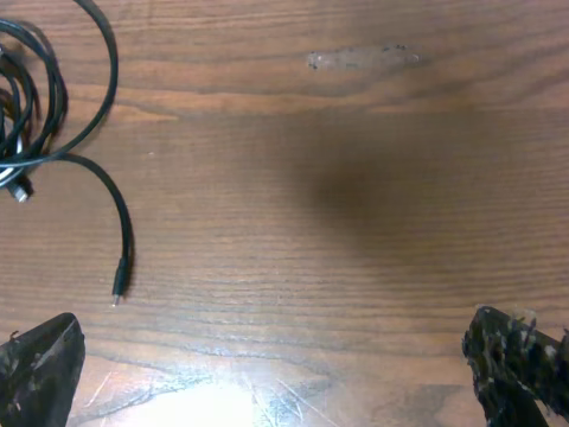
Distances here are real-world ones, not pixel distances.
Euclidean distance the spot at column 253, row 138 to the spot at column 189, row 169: 2.0 inches
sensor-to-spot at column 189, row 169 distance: 10.8 inches
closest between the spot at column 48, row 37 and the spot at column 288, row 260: the spot at column 288, row 260
